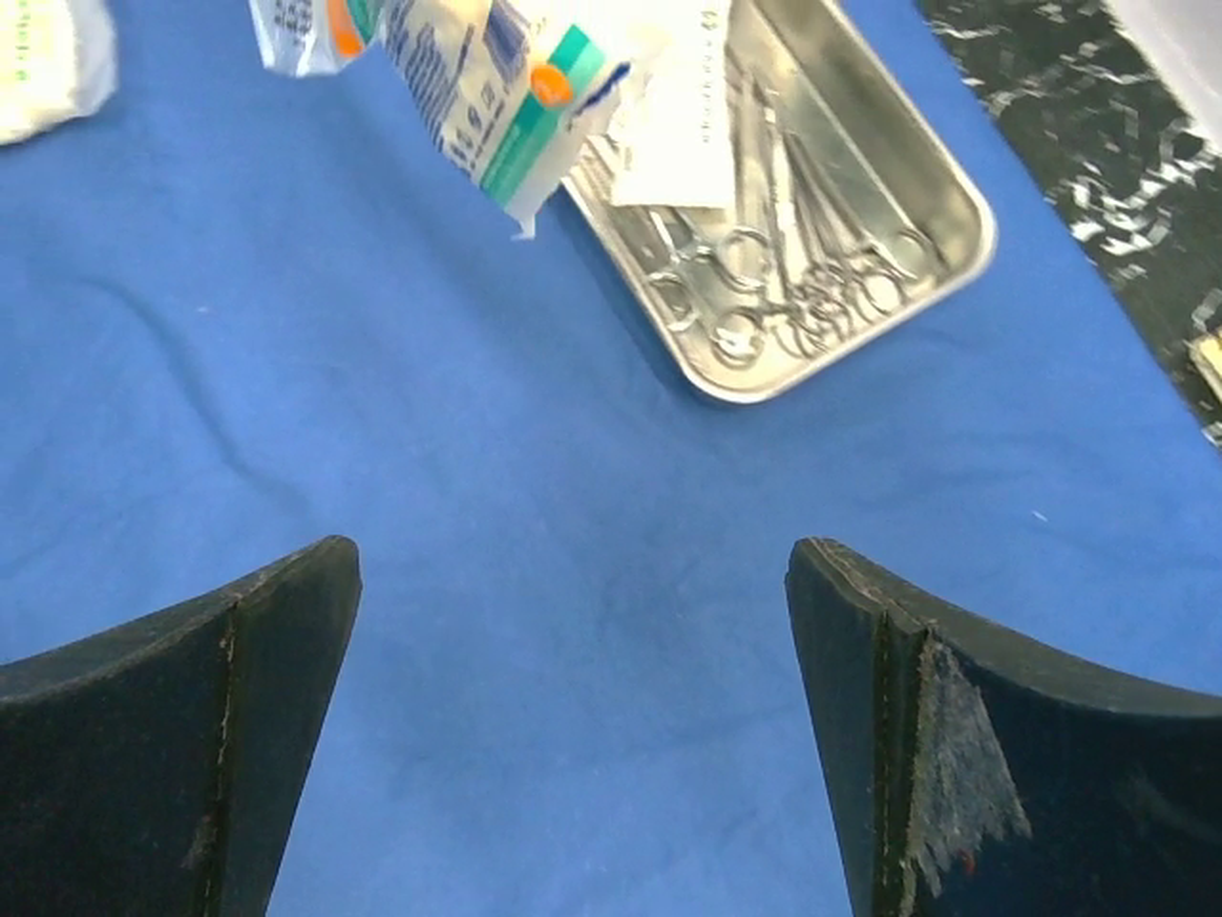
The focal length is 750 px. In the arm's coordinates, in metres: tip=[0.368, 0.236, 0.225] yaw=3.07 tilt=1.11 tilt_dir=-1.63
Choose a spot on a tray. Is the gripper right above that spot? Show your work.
Tray: pixel (837, 100)
Where the gripper would land: (593, 602)
Error right in the picture ≈ 0.126 m
Error up in the picture ≈ 0.255 m
Picture right, in the arm's axes = (cos(yaw), sin(yaw)) = (cos(3.07), sin(3.07)) = (-0.997, 0.072)
Picture up, in the arm's axes = (-sin(yaw), cos(yaw)) = (-0.072, -0.997)
Move = error right × picture right + error up × picture up = 0.126 × (-0.997, 0.072) + 0.255 × (-0.072, -0.997) = (-0.144, -0.245) m
New position = tip + move = (0.368, 0.236) + (-0.144, -0.245) = (0.224, -0.009) m
Distance to move = √((-0.144)² + (-0.245)²) = 0.284 m
Lined up (within 0.02 m)? 0.284 ≥ 0.02, so no
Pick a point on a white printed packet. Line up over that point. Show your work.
White printed packet: pixel (516, 81)
Where the gripper would land: (593, 602)
Error right in the picture ≈ -0.012 m
Error up in the picture ≈ 0.100 m
Picture right, in the arm's axes = (cos(yaw), sin(yaw)) = (cos(3.07), sin(3.07)) = (-0.997, 0.072)
Picture up, in the arm's axes = (-sin(yaw), cos(yaw)) = (-0.072, -0.997)
Move = error right × picture right + error up × picture up = -0.012 × (-0.997, 0.072) + 0.100 × (-0.072, -0.997) = (0.005, -0.101) m
New position = tip + move = (0.368, 0.236) + (0.005, -0.101) = (0.373, 0.135) m
Distance to move = √(0.005² + (-0.101)²) = 0.101 m
Lined up before moving (within 0.02 m)? 0.101 ≥ 0.02, so no
